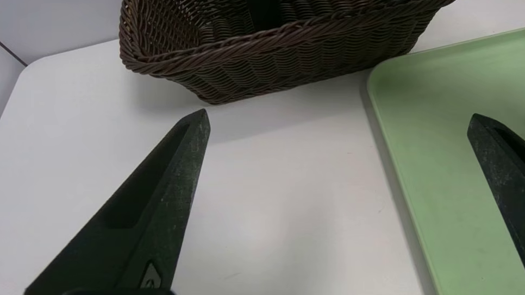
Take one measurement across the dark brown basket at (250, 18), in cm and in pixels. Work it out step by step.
Physical span: about 27.5 cm
Edges: (120, 18), (431, 18)
Span in pixels = 431 - 120 = 311 px
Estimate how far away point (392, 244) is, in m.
0.269
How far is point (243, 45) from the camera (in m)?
0.275
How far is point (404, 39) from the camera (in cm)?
33.0
